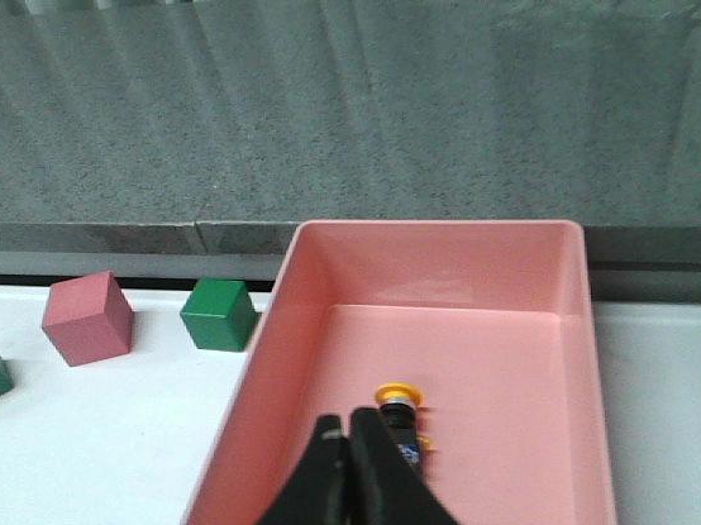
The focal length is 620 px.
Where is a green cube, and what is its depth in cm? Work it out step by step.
Location: (219, 316)
Opposite edges: (216, 350), (222, 280)
Apparent span = √((222 - 216)² + (350 - 280)²) = 70 px
Actual span ≈ 6.7 cm
Distance = focal length × actual span / apparent span = 620 × 6.7 / 70 = 59.3 cm
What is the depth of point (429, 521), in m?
0.077
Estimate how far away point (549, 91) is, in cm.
68.9
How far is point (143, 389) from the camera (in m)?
0.584
